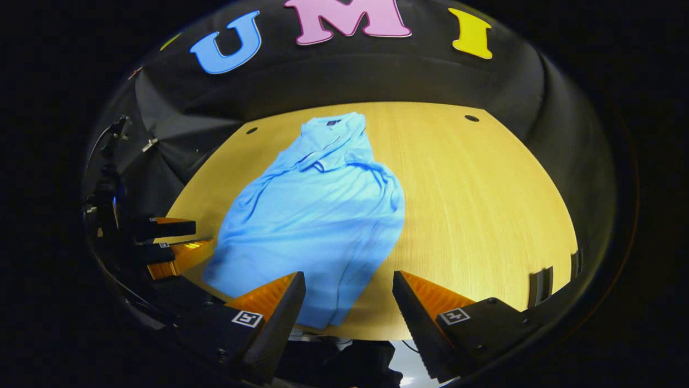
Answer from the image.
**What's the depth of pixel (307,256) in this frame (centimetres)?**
Around 22.5 cm.

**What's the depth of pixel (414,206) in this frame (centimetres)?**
Around 26.0 cm.

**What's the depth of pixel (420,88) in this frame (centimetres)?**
Around 51.0 cm.

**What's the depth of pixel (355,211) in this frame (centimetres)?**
Around 26.5 cm.

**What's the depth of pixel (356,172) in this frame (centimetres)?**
Around 32.3 cm.

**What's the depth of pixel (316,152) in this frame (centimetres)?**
Around 36.0 cm.

